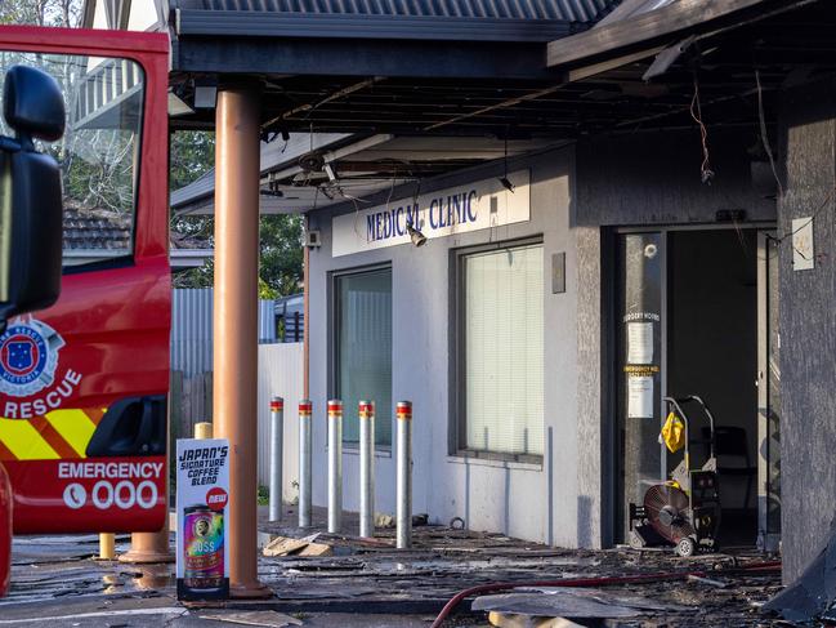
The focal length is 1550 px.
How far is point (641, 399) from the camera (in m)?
13.617
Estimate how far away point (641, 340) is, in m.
13.633
